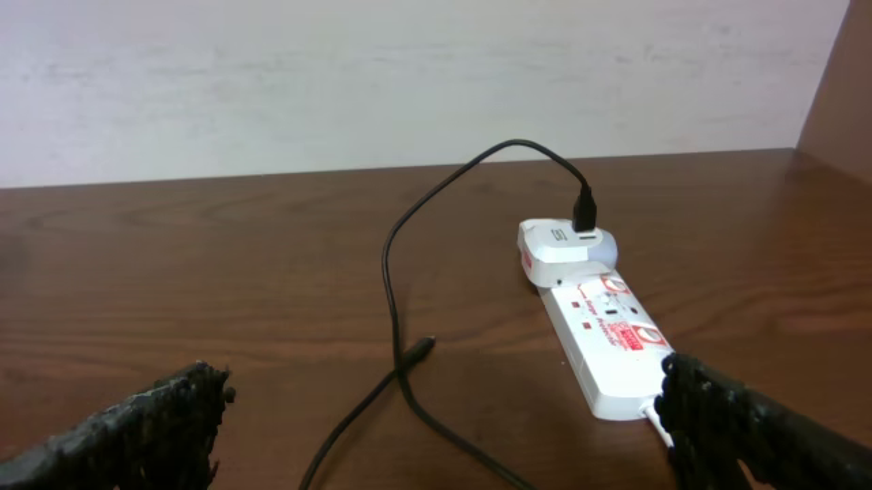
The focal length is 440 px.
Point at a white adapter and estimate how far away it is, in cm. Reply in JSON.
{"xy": [616, 346], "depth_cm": 28.8}
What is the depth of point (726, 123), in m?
0.604
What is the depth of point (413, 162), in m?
0.613
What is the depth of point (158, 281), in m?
0.414
